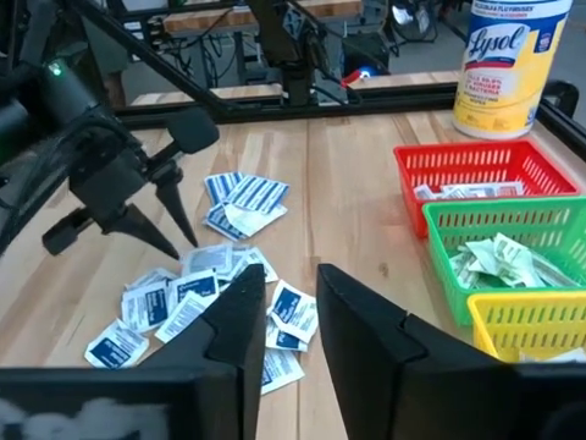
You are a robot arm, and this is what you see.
Prompt: Give me the depth of the bottle at (508, 61).
Response: About 0.520 m

Prompt: Camera-to-spot at (536, 78) range?
Response: About 0.535 m

Prompt: what is distance between the bottle at (508, 61) and the spot at (377, 116)
Response: About 0.212 m

Prompt: What's the camera depth reading for the spot at (402, 40)?
Response: About 3.576 m

Prompt: Depth ordering question: the spot at (278, 88) in front of the spot at (149, 270) relative to the camera? Write 1 for yes and 0 for no.
Response: 0

Prompt: How far does the spot at (377, 116) lie from the point of view of this shot?
Response: About 0.685 m

Prompt: Tell me the distance between the spot at (278, 88) and the spot at (409, 270).
Response: About 0.524 m

